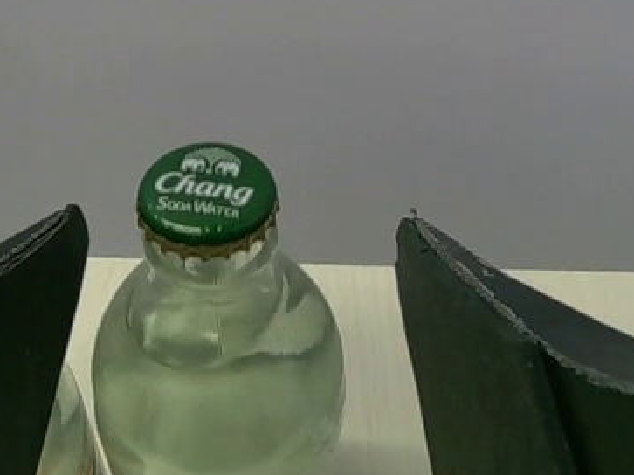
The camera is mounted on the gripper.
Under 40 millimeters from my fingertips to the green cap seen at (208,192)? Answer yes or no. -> yes
